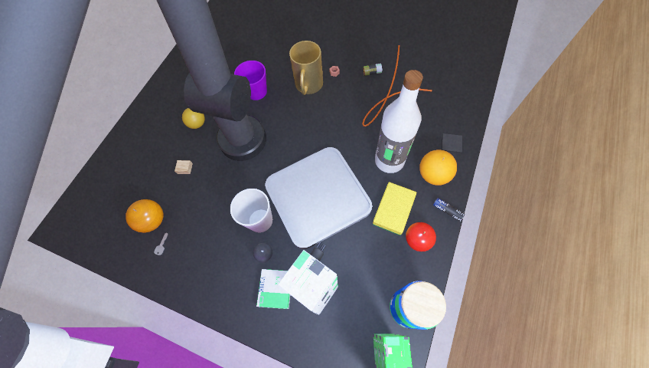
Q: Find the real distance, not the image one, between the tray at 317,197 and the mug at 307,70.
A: They're about 32.8 centimetres apart.
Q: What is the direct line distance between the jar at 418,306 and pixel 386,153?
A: Somewhere around 33.1 centimetres.
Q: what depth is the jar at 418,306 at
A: It's about 55.6 centimetres away.
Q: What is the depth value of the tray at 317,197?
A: It's roughly 79.5 centimetres from the lens.
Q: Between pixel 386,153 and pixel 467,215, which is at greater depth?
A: The farther one is pixel 467,215.
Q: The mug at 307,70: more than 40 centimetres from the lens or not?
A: yes
